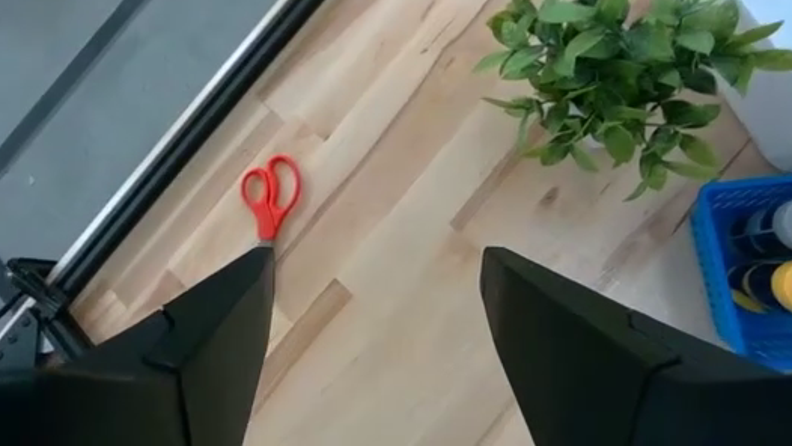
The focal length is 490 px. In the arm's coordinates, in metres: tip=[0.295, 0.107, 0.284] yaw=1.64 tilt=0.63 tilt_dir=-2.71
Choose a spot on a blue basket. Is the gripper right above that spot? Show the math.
Blue basket: pixel (773, 336)
Going straight down, the gripper lands at: (443, 289)
Error right in the image ≈ 0.217 m
Error up in the image ≈ -0.033 m
Image right, in the arm's axes = (cos(yaw), sin(yaw)) = (cos(1.64), sin(1.64)) = (-0.069, 0.998)
Image up, in the arm's axes = (-sin(yaw), cos(yaw)) = (-0.998, -0.069)
Move = error right · image right + error up · image up = 0.217 · (-0.069, 0.998) + (-0.033) · (-0.998, -0.069) = (0.018, 0.219) m
Goal = tip + move = (0.295, 0.107) + (0.018, 0.219) = (0.313, 0.326) m
Length of the move = √(0.018² + 0.219²) = 0.220 m
Lined up (within 0.02 m)? 0.220 ≥ 0.02, so no
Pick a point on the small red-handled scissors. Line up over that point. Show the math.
Small red-handled scissors: pixel (270, 213)
Going straight down, the gripper lands at: (443, 289)
Error right in the image ≈ -0.150 m
Error up in the image ≈ 0.068 m
Image right, in the arm's axes = (cos(yaw), sin(yaw)) = (cos(1.64), sin(1.64)) = (-0.069, 0.998)
Image up, in the arm's axes = (-sin(yaw), cos(yaw)) = (-0.998, -0.069)
Move = error right · image right + error up · image up = -0.150 · (-0.069, 0.998) + 0.068 · (-0.998, -0.069) = (-0.058, -0.154) m
Goal = tip + move = (0.295, 0.107) + (-0.058, -0.154) = (0.237, -0.047) m
Length of the move = √((-0.058)² + (-0.154)²) = 0.165 m
Lined up before moving (within 0.02 m)? 0.165 ≥ 0.02, so no
